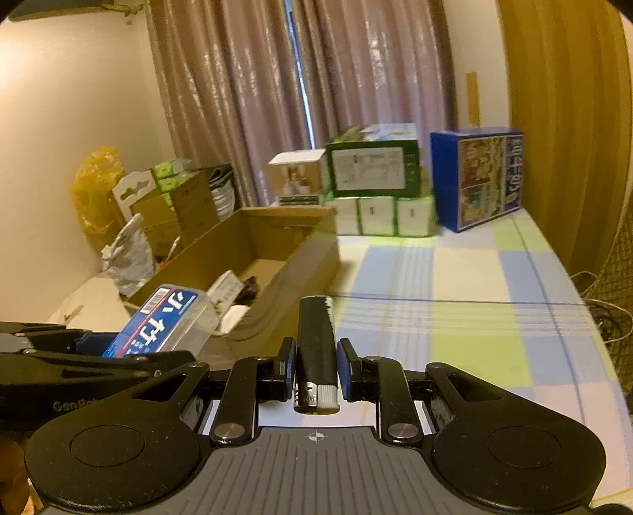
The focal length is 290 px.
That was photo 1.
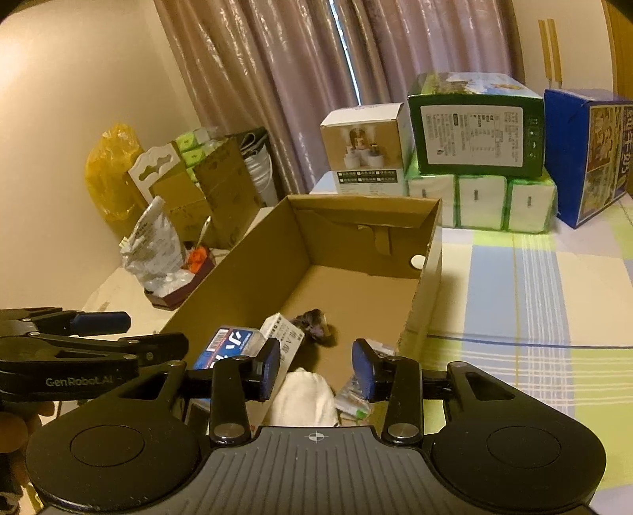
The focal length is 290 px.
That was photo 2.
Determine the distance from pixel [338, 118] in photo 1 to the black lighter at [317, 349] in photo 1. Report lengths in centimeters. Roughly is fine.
164
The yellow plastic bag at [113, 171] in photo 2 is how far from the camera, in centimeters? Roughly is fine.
110
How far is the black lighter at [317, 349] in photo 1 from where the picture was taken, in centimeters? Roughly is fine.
14
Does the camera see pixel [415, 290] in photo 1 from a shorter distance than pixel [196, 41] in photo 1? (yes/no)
yes
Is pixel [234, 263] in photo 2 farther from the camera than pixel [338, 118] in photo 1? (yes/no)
no
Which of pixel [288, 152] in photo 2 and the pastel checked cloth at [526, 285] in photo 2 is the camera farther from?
pixel [288, 152] in photo 2
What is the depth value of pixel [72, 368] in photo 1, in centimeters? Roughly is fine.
9
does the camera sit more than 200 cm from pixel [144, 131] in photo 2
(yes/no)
no
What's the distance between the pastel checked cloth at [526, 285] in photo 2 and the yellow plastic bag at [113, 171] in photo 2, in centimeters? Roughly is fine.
154
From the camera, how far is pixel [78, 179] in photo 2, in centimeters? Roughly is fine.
110
